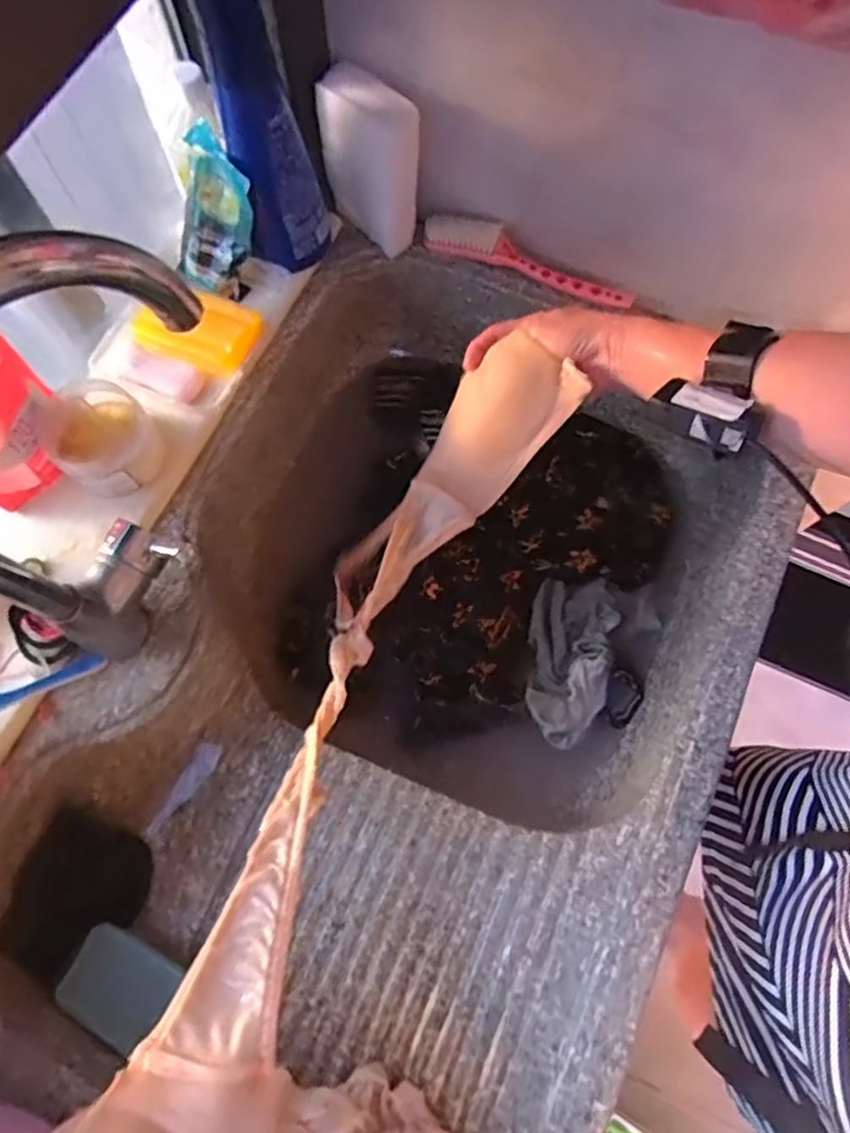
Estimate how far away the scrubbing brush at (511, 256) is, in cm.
65.9
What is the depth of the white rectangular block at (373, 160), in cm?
61.6
